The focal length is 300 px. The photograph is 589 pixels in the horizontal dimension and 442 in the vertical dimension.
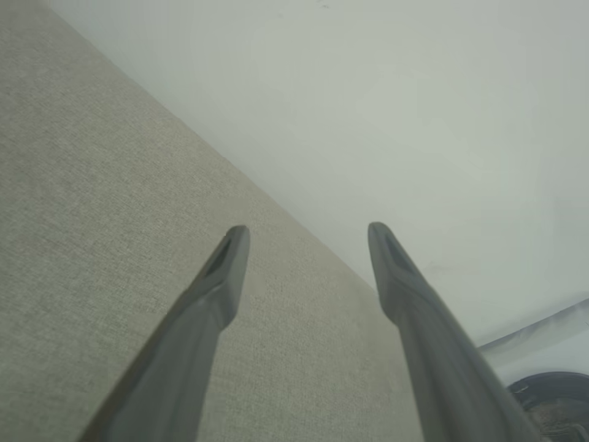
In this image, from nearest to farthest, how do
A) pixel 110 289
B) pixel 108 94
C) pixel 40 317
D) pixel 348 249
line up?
pixel 40 317 → pixel 110 289 → pixel 108 94 → pixel 348 249

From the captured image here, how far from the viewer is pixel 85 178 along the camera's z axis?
9.45 inches

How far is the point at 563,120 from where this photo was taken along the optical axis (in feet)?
2.001

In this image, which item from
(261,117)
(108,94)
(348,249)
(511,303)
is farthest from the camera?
(511,303)

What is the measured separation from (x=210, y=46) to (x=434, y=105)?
43.9cm

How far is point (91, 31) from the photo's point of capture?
50.7 cm

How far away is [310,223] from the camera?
75.1 cm

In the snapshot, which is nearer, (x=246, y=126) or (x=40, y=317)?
(x=40, y=317)

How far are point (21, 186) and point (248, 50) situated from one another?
0.437 meters

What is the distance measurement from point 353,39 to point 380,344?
20.37 inches

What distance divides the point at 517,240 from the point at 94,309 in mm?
993

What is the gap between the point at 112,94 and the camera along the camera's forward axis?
33.2 cm

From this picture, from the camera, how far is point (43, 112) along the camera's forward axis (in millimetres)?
246

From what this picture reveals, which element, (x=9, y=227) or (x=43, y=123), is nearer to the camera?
(x=9, y=227)

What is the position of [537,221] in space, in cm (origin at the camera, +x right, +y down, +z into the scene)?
(68.2, 0.4, 78.0)

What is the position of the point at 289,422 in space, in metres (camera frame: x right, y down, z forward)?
(-0.004, 0.166, 0.252)

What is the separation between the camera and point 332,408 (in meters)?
0.299

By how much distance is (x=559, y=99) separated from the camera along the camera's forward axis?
1.908 feet

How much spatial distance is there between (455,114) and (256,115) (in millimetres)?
412

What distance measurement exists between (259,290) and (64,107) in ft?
0.780

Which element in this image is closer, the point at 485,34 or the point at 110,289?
the point at 110,289

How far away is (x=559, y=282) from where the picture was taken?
0.916 metres

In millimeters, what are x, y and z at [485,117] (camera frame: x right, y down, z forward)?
(409, -222, 603)
